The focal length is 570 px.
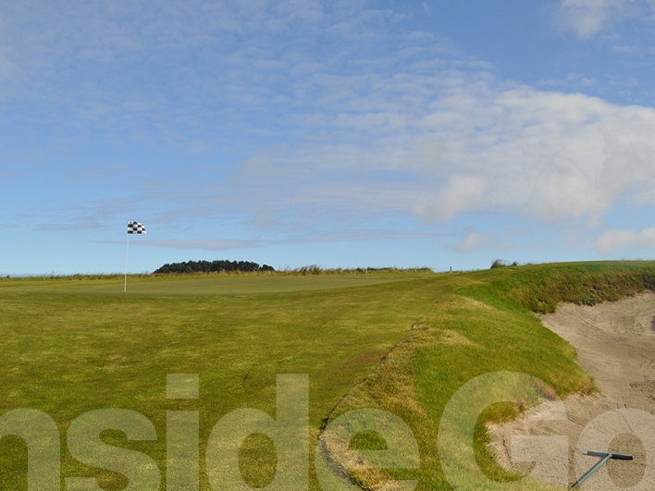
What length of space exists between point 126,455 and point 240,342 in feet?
20.8

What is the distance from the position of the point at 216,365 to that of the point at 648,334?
18714 mm

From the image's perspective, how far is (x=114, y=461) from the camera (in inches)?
304

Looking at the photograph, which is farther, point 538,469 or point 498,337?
point 498,337

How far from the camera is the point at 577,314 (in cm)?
2438

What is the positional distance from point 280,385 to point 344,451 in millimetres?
2896

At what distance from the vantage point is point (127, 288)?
28.7 meters

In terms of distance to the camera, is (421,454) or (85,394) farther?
(85,394)

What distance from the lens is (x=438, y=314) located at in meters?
17.6

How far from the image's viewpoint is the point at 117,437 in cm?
864

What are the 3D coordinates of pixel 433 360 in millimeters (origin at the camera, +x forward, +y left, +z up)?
(12622, -2388, -2583)

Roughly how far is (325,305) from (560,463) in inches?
434

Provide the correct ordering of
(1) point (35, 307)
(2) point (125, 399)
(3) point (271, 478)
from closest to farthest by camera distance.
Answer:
(3) point (271, 478)
(2) point (125, 399)
(1) point (35, 307)

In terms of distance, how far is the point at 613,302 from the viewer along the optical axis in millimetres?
26062

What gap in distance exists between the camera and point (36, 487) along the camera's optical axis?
696cm

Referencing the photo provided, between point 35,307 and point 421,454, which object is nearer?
point 421,454

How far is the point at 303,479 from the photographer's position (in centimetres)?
724

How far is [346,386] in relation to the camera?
10.9 metres

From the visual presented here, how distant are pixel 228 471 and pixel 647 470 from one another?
7.93m

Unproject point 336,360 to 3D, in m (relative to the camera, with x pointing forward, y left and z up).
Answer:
(12.73, -0.21, -2.58)

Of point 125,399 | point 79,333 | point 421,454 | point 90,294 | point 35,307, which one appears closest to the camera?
point 421,454

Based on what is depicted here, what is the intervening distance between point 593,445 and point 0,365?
12.6m

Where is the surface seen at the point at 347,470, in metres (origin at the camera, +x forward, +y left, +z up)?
(7.63, -0.28, -3.02)
